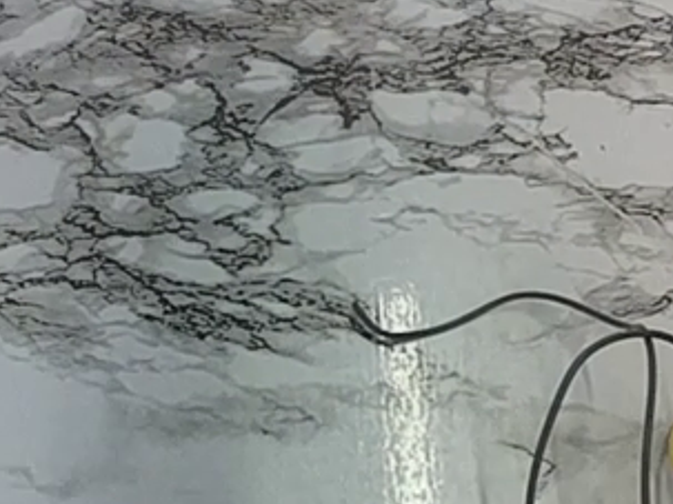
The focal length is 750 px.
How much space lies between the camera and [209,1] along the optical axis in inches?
10.39

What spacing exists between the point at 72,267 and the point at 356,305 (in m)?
0.084

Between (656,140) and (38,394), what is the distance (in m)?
0.212

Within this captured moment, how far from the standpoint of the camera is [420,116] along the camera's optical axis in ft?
0.791

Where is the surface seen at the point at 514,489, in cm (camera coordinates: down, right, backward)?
(6.2, 4.6, -18.5)

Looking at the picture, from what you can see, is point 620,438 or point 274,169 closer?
point 620,438

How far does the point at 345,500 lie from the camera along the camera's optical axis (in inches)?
7.20

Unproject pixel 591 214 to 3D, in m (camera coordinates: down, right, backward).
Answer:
(-0.013, 0.080, -0.226)

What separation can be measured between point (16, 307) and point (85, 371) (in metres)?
0.031

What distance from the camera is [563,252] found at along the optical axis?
21.9 centimetres

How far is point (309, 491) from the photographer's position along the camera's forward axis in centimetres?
18.4

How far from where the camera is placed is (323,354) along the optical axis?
0.662 feet

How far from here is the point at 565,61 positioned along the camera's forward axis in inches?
10.11

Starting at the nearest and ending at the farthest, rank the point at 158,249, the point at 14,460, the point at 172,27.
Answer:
the point at 14,460 → the point at 158,249 → the point at 172,27

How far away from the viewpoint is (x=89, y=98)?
0.241 m

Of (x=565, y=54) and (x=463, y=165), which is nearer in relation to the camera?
(x=463, y=165)

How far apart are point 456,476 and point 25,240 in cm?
14.4

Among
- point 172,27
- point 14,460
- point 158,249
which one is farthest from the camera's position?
point 172,27

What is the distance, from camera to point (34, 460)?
0.185 meters

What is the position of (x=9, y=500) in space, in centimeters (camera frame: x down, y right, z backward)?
(6.3, -8.9, -18.0)

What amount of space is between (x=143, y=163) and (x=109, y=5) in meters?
0.077

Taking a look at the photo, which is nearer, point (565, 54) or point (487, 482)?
point (487, 482)
